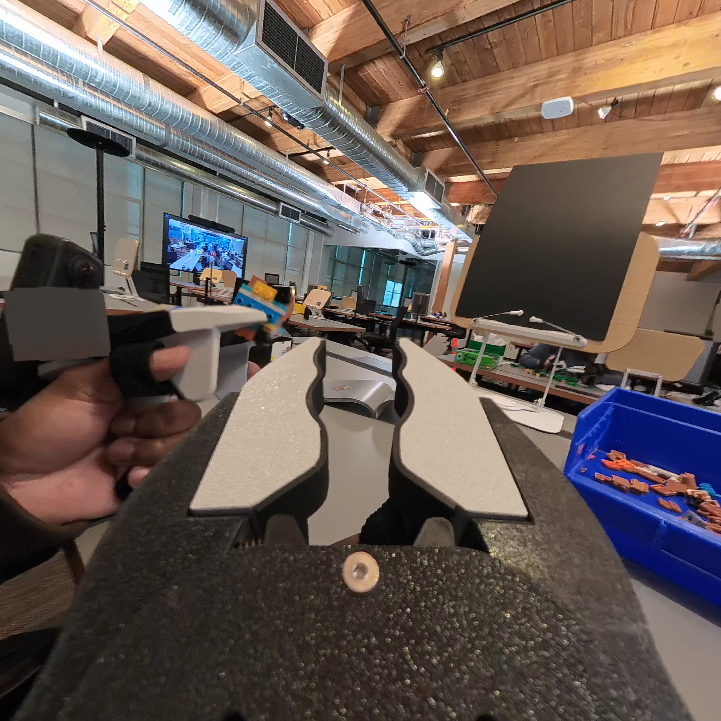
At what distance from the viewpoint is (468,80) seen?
10.724ft

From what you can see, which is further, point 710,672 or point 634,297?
point 634,297

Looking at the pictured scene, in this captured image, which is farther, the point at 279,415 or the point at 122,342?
the point at 122,342

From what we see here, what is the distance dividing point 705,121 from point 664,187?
3.268 ft

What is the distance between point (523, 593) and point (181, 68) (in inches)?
228.13

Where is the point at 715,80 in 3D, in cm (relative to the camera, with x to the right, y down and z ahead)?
(317.1, -250.0, 270.1)

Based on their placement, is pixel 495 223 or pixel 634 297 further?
pixel 495 223

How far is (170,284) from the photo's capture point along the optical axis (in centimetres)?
396.9

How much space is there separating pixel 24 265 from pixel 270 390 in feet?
0.777

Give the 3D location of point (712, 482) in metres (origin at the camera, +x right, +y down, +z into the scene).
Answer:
(0.454, 0.157, 0.391)

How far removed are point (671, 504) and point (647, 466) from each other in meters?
0.111

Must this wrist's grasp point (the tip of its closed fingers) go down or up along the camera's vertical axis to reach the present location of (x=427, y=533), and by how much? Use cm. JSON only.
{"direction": "down", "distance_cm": 4.2}

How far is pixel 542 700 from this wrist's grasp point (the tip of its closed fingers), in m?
0.120

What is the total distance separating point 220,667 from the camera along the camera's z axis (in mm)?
40

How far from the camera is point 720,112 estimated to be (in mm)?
2963

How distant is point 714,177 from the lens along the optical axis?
3635 mm

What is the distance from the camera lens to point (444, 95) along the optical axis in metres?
3.428

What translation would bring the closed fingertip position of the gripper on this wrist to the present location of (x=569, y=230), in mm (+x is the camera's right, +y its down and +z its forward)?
(434, -262, 483)

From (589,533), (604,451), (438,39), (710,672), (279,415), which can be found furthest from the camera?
(438,39)

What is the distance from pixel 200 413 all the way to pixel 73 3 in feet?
18.013

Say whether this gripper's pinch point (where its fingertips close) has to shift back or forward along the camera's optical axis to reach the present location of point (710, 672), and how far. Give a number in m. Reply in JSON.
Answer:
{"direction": "forward", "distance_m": 0.024}

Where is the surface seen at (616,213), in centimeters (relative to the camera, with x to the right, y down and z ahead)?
(50.1, -28.8, 59.3)

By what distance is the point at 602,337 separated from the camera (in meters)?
0.554

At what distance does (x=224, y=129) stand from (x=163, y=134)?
0.876 meters

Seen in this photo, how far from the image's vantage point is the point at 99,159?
8.452ft

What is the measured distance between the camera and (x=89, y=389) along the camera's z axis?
0.178 meters

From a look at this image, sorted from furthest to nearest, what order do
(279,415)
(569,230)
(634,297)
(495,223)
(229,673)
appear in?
1. (495,223)
2. (569,230)
3. (634,297)
4. (279,415)
5. (229,673)
